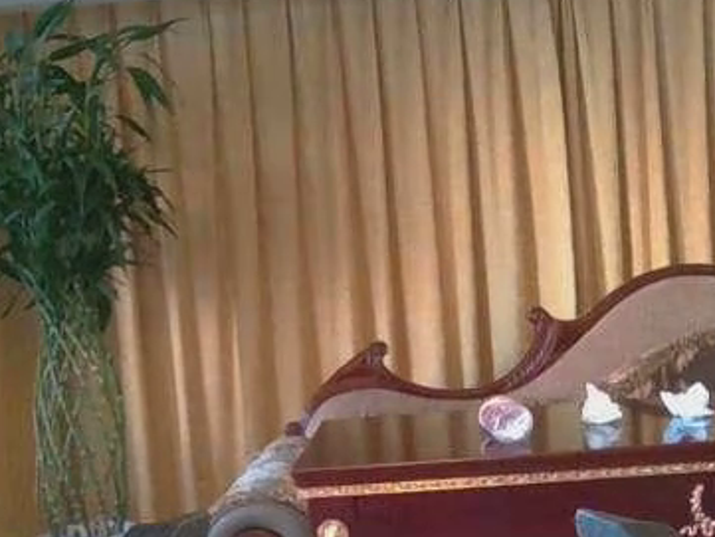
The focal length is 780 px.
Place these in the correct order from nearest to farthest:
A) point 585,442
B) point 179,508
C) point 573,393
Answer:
point 585,442, point 573,393, point 179,508

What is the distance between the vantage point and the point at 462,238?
3247 mm

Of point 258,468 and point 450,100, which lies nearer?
point 258,468

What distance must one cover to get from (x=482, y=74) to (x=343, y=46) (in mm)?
581

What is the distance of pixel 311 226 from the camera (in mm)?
3275

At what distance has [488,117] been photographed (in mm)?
3271

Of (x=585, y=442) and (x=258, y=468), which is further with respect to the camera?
(x=258, y=468)

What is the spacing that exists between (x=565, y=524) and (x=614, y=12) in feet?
9.009

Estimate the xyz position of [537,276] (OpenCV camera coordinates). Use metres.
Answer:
(0.745, 0.036, 3.238)

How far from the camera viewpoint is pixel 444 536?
109.1cm

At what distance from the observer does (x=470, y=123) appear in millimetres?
3282

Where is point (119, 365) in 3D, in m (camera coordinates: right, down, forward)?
(-0.996, 0.409, 3.242)

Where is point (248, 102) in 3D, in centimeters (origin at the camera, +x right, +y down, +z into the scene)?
(-45.1, -68.4, 331.3)

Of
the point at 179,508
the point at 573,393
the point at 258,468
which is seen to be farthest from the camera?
the point at 179,508

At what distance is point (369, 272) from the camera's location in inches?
128.19

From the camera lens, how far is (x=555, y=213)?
3205 millimetres

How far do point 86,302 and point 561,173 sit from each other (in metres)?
1.905

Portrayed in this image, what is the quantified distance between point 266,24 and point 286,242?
2.963 ft

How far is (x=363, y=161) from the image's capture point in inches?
129.23

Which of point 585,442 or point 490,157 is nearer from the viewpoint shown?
point 585,442

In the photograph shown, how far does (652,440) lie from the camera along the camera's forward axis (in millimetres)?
1103

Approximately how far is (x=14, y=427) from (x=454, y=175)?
2142 mm

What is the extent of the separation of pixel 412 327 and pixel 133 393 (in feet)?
3.950
